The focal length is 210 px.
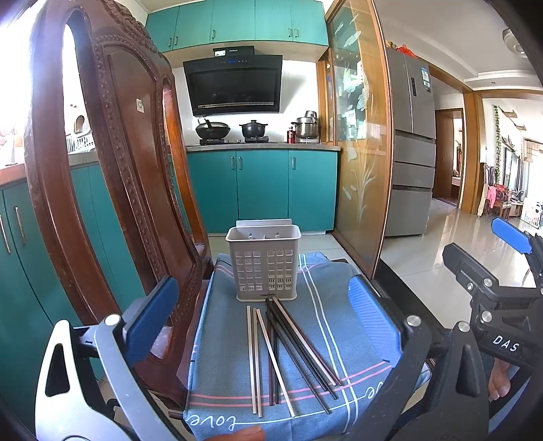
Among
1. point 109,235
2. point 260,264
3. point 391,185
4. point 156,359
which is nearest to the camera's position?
point 156,359

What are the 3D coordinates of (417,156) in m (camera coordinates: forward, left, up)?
(1.422, -1.379, 0.568)

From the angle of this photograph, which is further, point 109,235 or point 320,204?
point 320,204

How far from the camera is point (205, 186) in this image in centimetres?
160.8

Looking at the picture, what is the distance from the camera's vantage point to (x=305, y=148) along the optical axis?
5.091ft

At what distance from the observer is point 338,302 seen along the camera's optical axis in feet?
1.301

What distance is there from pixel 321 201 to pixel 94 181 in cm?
158.3

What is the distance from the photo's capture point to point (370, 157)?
1.122 m

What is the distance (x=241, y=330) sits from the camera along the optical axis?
13.41 inches

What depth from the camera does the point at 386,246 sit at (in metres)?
1.548

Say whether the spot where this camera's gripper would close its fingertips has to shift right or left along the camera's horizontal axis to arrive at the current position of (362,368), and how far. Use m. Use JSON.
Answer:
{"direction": "right", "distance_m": 0.156}

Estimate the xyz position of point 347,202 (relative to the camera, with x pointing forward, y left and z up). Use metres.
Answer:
(1.515, -0.649, 0.141)

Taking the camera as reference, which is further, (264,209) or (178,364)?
(264,209)

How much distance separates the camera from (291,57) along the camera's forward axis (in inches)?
64.20

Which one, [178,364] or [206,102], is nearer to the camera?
[178,364]

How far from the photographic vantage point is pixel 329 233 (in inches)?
71.70

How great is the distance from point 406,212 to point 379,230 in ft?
2.788

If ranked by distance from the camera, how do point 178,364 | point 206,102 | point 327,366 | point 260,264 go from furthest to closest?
point 206,102, point 260,264, point 327,366, point 178,364

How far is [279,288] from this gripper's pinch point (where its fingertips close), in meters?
0.309

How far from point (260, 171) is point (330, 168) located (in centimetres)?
57.4

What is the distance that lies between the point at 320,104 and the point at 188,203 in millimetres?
1969

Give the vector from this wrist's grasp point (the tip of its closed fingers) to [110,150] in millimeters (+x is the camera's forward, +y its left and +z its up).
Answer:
(47, 170, 113)

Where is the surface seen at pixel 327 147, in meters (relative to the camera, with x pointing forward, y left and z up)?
(1.559, -0.521, 0.588)

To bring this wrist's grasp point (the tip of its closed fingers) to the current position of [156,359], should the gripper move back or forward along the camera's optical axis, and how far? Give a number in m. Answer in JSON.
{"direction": "forward", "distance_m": 0.039}

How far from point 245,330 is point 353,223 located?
1.273 m

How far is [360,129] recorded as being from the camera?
3.956 ft

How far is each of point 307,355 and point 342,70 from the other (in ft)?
6.009
